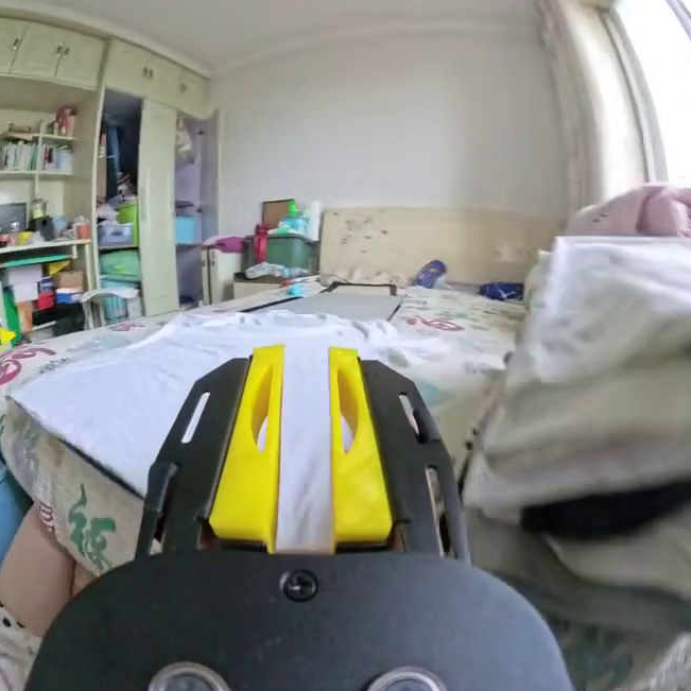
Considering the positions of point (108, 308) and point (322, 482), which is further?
point (108, 308)

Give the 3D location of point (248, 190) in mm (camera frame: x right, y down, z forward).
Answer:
(-945, -1595, 2715)

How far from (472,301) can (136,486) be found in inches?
67.33

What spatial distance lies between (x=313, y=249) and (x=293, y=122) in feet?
4.295

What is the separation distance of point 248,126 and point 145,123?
1046mm

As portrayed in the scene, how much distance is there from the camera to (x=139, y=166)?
2066 mm

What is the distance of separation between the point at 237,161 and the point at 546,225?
2941 mm

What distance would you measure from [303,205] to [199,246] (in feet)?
4.374

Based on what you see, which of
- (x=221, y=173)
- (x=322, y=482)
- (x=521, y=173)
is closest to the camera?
(x=322, y=482)

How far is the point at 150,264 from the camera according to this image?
2.425m

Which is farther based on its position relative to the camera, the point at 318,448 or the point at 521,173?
the point at 521,173

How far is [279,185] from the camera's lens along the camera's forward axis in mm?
2622

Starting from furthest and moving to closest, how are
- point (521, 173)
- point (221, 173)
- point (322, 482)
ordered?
1. point (221, 173)
2. point (521, 173)
3. point (322, 482)

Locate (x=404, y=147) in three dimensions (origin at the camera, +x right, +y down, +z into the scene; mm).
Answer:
(546, -1674, 2222)

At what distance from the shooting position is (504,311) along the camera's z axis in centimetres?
138.6

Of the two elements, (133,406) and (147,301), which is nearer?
(133,406)

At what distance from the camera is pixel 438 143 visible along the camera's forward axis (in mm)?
2133

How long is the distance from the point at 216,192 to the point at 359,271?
1.881 meters

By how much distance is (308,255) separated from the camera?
8.547 feet

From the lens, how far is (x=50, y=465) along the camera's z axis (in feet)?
0.836

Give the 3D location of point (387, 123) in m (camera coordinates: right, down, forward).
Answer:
(0.423, -1.916, 2.201)

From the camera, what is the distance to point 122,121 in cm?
184.4

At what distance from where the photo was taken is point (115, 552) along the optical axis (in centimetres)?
20.2
